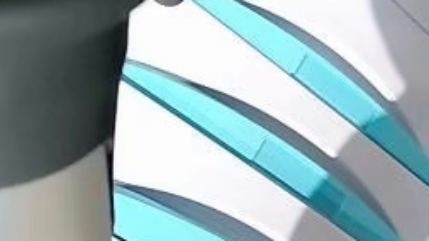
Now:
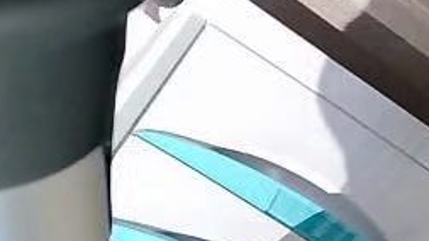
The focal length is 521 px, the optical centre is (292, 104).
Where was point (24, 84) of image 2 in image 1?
on the gripper
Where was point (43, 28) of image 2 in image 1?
on the gripper
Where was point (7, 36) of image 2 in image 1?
on the gripper
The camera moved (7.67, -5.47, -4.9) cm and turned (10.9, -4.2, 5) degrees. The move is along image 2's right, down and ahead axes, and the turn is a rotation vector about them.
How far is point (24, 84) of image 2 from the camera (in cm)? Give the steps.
In image 1: it moves with the camera, so can't triangulate
Depth: about 5.4 cm
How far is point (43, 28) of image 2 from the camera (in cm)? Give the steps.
In image 1: it moves with the camera, so can't triangulate
Depth: about 5.1 cm
